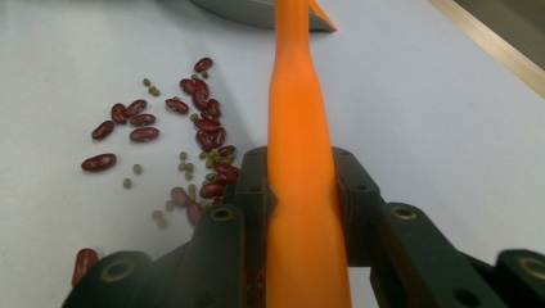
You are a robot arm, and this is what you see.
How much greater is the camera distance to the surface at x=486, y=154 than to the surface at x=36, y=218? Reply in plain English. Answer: The depth of the surface at x=486, y=154 exceeds that of the surface at x=36, y=218 by 0.074m.
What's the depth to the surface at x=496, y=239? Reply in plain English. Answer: Relative to the camera, the surface at x=496, y=239 sits at a depth of 0.166m.
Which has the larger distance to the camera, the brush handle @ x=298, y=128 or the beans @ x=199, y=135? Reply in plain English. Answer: Comparing the beans @ x=199, y=135 and the brush handle @ x=298, y=128, the more distant object is the beans.
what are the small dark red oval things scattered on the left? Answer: Kidney beans, by the look of them
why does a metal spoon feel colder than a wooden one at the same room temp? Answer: Metal conducts heat away from your hand faster than wood does.
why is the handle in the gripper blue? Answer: It isn't blue, it's orange.
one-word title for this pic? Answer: Cleanup
